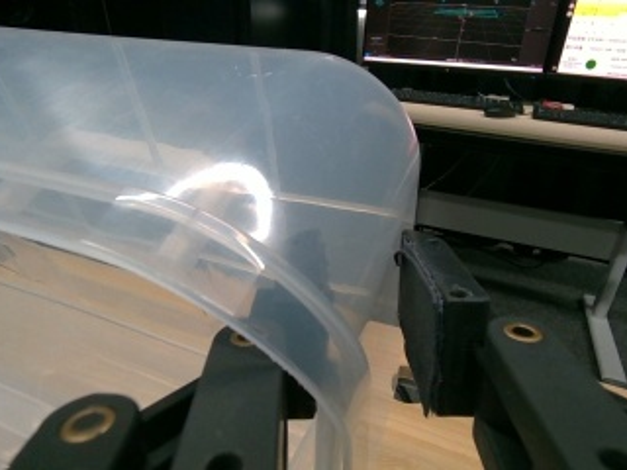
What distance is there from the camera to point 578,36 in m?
1.262

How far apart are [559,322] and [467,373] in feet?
5.808

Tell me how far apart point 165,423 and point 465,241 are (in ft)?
7.099

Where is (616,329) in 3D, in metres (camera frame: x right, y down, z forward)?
(1.126, 0.354, 1.539)

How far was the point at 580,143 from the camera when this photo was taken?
989 millimetres

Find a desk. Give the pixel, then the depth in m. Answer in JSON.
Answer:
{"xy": [580, 132], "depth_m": 1.068}

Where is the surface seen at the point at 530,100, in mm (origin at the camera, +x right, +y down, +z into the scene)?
(743, -461, 1433)

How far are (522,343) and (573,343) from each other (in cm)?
169.1

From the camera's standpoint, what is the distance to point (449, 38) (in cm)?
141.3

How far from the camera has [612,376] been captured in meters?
1.294

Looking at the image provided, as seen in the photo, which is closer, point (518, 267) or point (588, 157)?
point (588, 157)

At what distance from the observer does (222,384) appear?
0.065m

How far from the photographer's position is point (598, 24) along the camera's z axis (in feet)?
4.042

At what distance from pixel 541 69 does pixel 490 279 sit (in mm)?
868

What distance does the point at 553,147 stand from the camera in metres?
1.008

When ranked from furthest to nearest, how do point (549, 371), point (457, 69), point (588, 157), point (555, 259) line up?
point (555, 259)
point (457, 69)
point (588, 157)
point (549, 371)

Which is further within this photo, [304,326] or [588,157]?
[588,157]

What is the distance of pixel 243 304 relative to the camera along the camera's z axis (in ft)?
0.236
